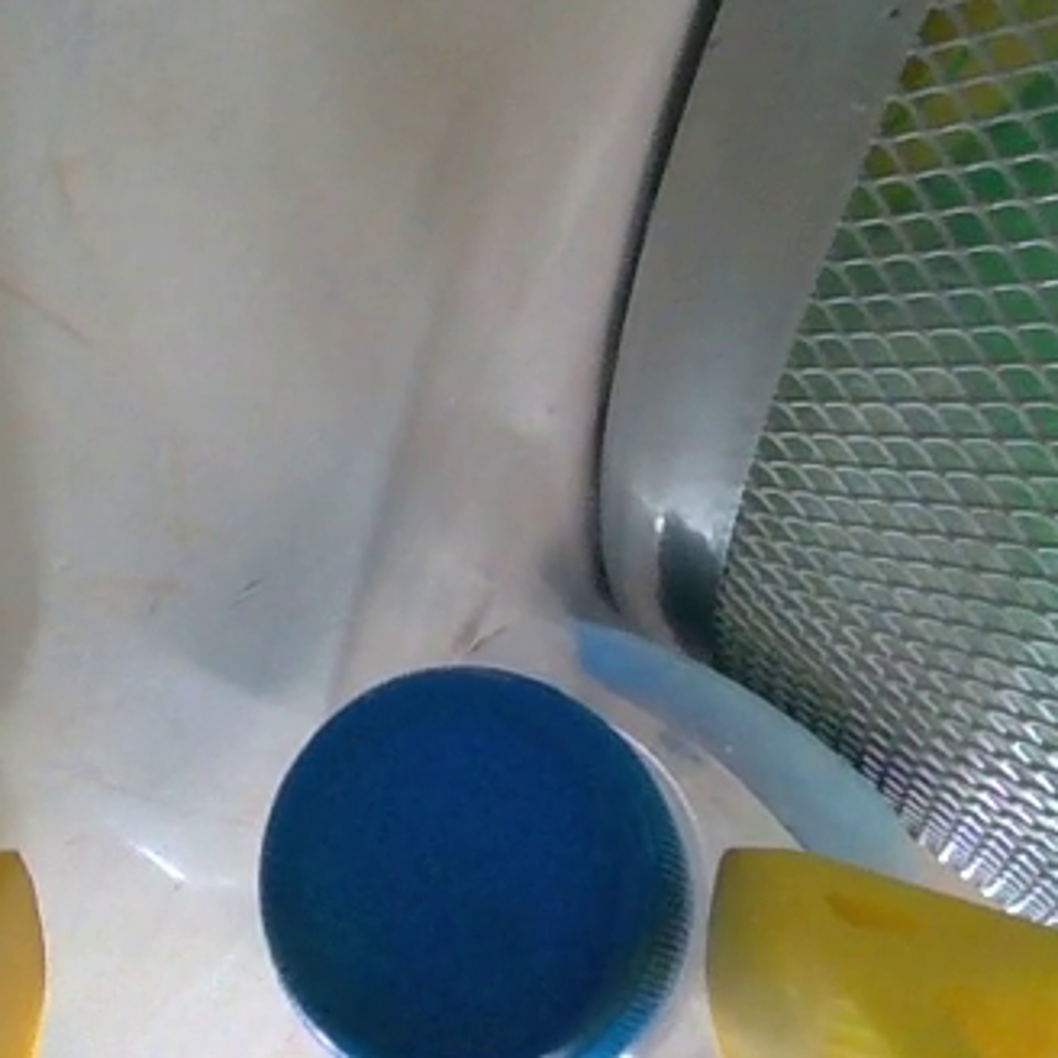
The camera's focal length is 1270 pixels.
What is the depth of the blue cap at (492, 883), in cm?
8.9
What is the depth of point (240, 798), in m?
0.120
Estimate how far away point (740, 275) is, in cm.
11.5
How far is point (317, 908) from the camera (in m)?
0.087
